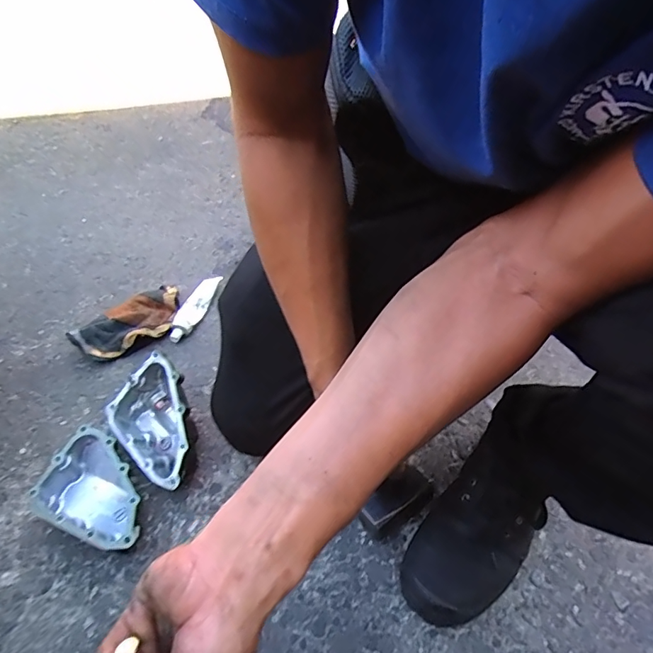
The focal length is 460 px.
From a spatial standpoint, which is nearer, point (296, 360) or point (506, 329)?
point (506, 329)

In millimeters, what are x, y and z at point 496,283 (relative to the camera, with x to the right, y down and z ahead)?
(104, -26, 282)

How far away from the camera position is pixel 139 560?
0.553m

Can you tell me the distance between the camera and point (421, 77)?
23.6 cm

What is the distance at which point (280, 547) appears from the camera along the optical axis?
0.261 m

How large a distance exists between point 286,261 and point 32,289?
631 millimetres

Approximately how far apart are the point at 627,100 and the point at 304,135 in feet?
0.718

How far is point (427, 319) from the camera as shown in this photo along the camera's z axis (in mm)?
287

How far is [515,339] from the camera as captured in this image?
0.271 meters

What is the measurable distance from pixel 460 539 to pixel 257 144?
17.35 inches

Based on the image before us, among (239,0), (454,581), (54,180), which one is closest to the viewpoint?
(239,0)

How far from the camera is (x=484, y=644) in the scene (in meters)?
0.499

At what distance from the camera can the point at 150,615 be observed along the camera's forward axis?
0.901 feet

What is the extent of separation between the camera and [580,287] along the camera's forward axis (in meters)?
0.244

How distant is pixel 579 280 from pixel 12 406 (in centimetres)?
74.4

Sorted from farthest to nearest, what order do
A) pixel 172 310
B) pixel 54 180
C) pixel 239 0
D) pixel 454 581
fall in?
pixel 54 180 > pixel 172 310 > pixel 454 581 > pixel 239 0

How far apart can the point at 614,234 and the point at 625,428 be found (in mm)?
106

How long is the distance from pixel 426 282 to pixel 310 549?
180mm

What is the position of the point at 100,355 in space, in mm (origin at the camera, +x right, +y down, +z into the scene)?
(-349, 44, 711)

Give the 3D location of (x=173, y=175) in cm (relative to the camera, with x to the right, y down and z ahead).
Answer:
(-33.5, -33.2, 101.3)

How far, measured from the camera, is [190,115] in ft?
3.845

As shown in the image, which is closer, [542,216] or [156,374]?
[542,216]

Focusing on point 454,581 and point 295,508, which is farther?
point 454,581
